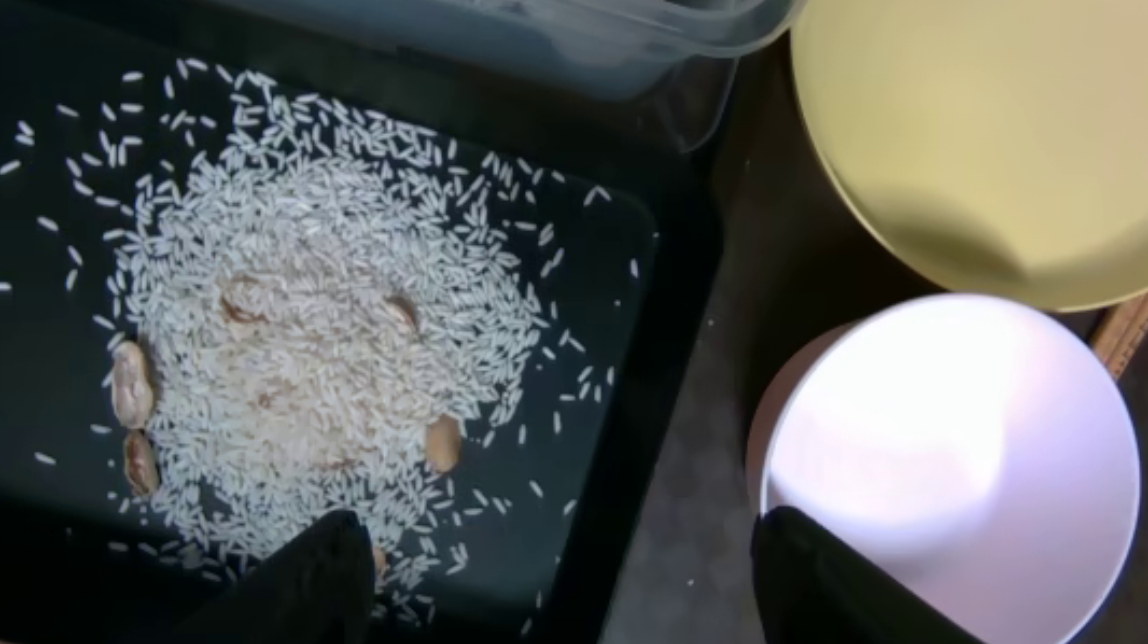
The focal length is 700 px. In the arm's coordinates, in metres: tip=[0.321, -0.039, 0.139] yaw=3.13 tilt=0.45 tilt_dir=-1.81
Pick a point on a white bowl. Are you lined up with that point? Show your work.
White bowl: at (942, 438)
Where the gripper would land: (507, 389)
Gap right in the image ≈ 0.154 m
Gap up in the image ≈ -0.018 m
Image right, in the arm's axes = (cos(yaw), sin(yaw)) = (cos(3.13), sin(3.13)) = (-1.000, 0.012)
Image up, in the arm's axes = (-sin(yaw), cos(yaw)) = (-0.012, -1.000)
Move = gap right × image right + gap up × image up = 0.154 × (-1.000, 0.012) + (-0.018) × (-0.012, -1.000) = (-0.154, 0.020) m
Goal = tip + move = (0.321, -0.039) + (-0.154, 0.020) = (0.167, -0.019) m
Distance to move = √((-0.154)² + 0.020²) = 0.155 m
Lined up (within 0.02 m)? 0.155 ≥ 0.02, so no
